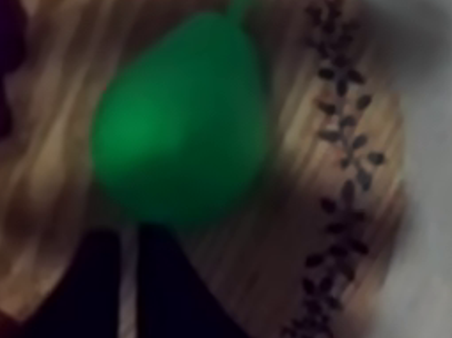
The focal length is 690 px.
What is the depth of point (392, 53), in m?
0.275
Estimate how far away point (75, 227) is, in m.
0.280
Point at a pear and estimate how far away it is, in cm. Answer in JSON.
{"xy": [178, 140], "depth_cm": 22.4}
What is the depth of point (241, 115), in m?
0.229
